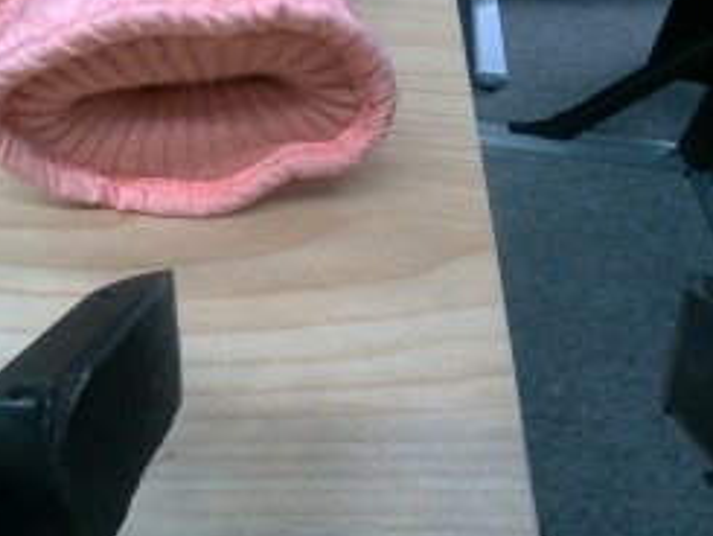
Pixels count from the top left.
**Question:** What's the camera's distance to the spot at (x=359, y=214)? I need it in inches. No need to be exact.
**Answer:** 7 inches

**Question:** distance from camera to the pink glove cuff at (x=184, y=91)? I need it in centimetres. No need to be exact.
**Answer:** 16 centimetres

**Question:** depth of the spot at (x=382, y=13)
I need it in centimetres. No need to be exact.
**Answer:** 26 centimetres

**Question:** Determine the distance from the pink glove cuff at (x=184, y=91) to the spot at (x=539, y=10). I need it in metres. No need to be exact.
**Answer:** 1.68 metres

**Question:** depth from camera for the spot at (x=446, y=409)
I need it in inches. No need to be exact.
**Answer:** 5 inches

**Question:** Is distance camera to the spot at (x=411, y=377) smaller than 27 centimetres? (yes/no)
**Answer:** Yes

